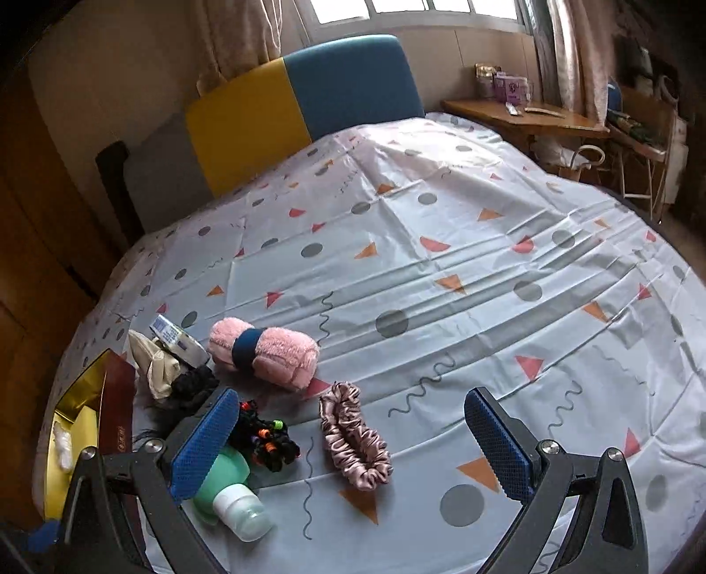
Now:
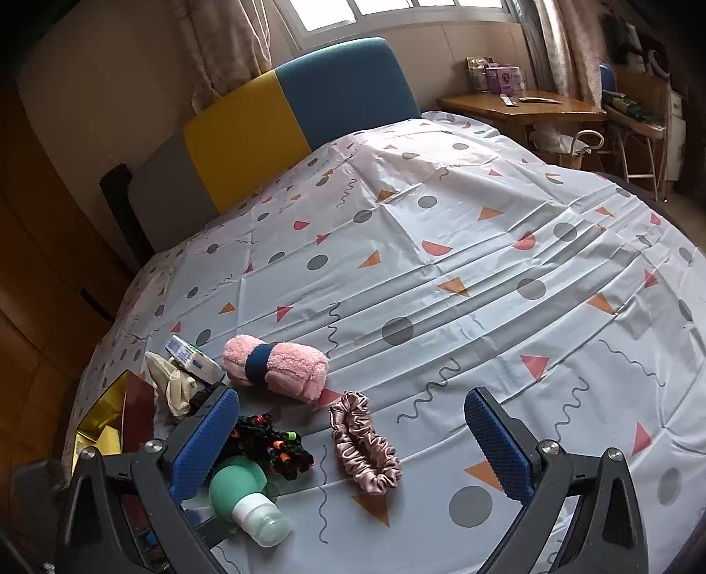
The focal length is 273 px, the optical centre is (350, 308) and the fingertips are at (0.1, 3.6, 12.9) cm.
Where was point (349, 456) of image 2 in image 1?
[338, 448]
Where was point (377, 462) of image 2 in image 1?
[368, 456]
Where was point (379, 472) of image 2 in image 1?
[369, 466]
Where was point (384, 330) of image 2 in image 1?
[378, 322]
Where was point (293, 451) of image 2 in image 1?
[279, 440]
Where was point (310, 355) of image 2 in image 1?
[302, 342]
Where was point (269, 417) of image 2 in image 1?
[255, 404]
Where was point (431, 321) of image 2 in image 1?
[427, 316]
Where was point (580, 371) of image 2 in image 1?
[574, 374]
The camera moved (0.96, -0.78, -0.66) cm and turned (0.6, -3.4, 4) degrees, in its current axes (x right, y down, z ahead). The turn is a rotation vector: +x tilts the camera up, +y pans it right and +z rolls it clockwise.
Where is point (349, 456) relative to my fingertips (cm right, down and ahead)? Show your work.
In image 1: (338, 448)
Lens distortion: large, but it has little effect on this depth
Corrected for the turn = (338, 448) rotated by (-0.6, 3.4, -4) degrees = (364, 452)
Disparity in x = 364 - 349 = 15 px
Pixels from centre = 364 - 350 = 14 px
Depth = (focal length * move right - pixels from centre * move ahead) / disparity = (273 * 0.96 - 14 * (-0.66)) / 15 = (262.08 - (-9.24)) / 15 = 271.32 / 15 = 18.1 cm
Right of the camera ≈ -0.1 cm
Down from the camera ≈ 11.0 cm
From the fingertips = (right, down, depth) - fingertips = (-0.1, 11.0, 18.1) - (0.1, 3.6, 12.9) = (-0.2, 7.4, 5.2) cm
Between the fingers? no
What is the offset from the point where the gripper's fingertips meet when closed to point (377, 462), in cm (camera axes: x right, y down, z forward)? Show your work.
In image 1: (368, 456)
Lens distortion: large, but it has little effect on this depth
Corrected for the turn = (368, 456) rotated by (-0.6, 3.4, -4) degrees = (395, 459)
Disparity in x = 395 - 377 = 18 px
Pixels from centre = 395 - 350 = 45 px
Depth = (focal length * move right - pixels from centre * move ahead) / disparity = (273 * 0.96 - 45 * (-0.66)) / 18 = (262.08 - (-29.7)) / 18 = 291.78 / 18 = 16.2 cm
Right of the camera ≈ 1.8 cm
Down from the camera ≈ 10.4 cm
From the fingertips = (right, down, depth) - fingertips = (1.8, 10.4, 16.2) - (0.1, 3.6, 12.9) = (1.7, 6.8, 3.3) cm
Between the fingers? no
